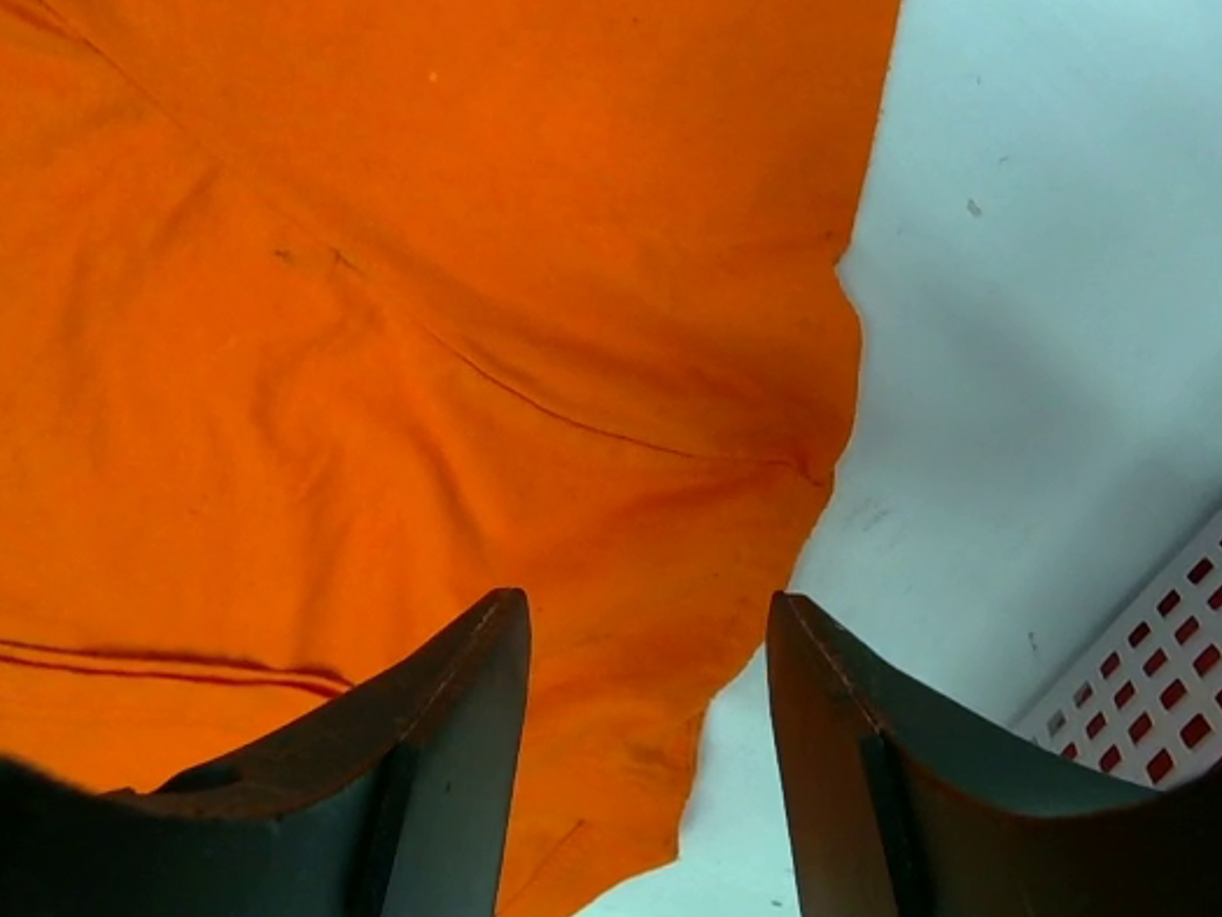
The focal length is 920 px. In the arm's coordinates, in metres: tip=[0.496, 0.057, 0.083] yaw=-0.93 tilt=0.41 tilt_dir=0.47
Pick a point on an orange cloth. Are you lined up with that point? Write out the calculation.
Orange cloth: pixel (369, 271)
Going straight down, the gripper lands at: (627, 433)
Gap right in the image ≈ -0.054 m
Gap up in the image ≈ 0.039 m
Image right, in the arm's axes = (cos(yaw), sin(yaw)) = (cos(-0.93), sin(-0.93)) = (0.598, -0.802)
Image up, in the arm's axes = (-sin(yaw), cos(yaw)) = (0.802, 0.598)
Move = gap right × image right + gap up × image up = -0.054 × (0.598, -0.802) + 0.039 × (0.802, 0.598) = (-0.001, 0.067) m
Goal = tip + move = (0.496, 0.057) + (-0.001, 0.067) = (0.495, 0.124) m
Distance to move = √((-0.001)² + 0.067²) = 0.067 m
Lined up (within 0.02 m)? 0.067 ≥ 0.02, so no
